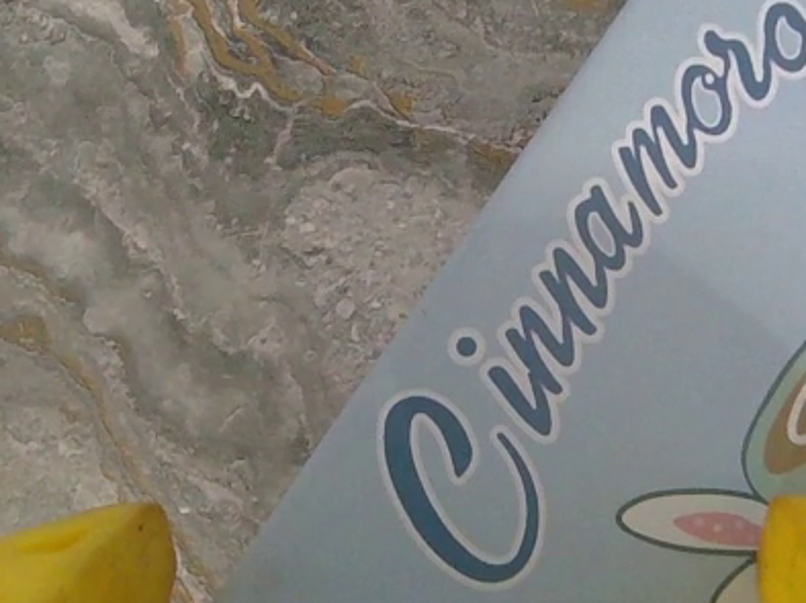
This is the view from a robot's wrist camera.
From the wrist camera, does the printed lid located at <708, 225> show up left or right of the gripper?
Answer: Right
The printed lid located at <708, 225> — depth (inches)? A rough figure will do.
Answer: Around 4 inches
